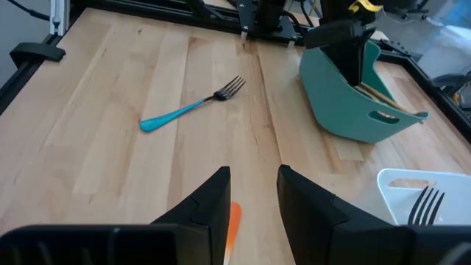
<question>Is more or less of the black fork seen at 427,216 found on the photo's left half than on its right half?</question>
<answer>less</answer>
<question>If the black fork seen at 427,216 were packed so it is in the same image column as the blue-handled fork seen at 151,124, would that mean pushing it left?</question>
<answer>yes</answer>
<question>Rejecting the object shown higher in the frame, which of the blue-handled fork seen at 151,124 or the black fork seen at 427,216 would be chosen?</question>
<answer>the black fork</answer>
<question>If you guide a person sharing the camera's view toward the blue-handled fork seen at 151,124 by clock directions, with 12 straight ahead, is it closer to 3 o'clock or 9 o'clock?</question>
<answer>9 o'clock</answer>
